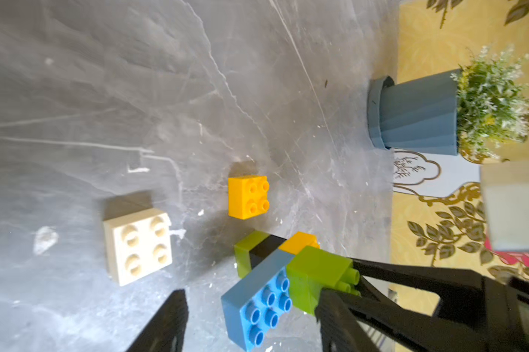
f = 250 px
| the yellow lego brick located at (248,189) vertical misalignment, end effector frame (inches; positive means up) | -0.8 |
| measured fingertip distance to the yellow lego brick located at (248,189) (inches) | 4.5 |
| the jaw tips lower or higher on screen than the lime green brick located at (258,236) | lower |
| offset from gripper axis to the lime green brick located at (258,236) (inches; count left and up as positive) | [-0.4, -3.0] |
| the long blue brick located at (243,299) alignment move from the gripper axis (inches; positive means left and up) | [0.1, -2.2] |
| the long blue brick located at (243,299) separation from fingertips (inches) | 2.8 |
